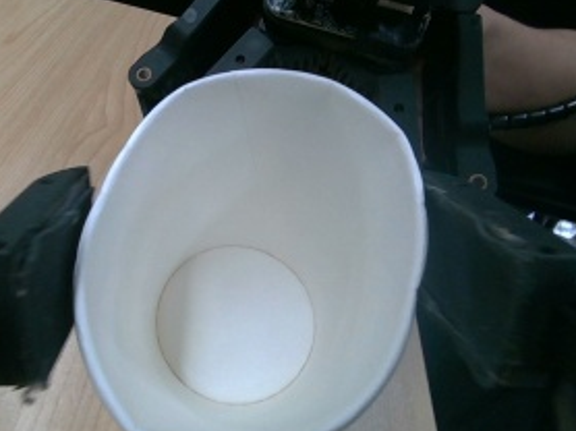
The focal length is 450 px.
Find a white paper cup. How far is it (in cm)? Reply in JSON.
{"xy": [253, 247], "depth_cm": 13.1}
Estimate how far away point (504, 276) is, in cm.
7.2
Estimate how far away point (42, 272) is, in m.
0.076
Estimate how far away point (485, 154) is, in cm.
12.8
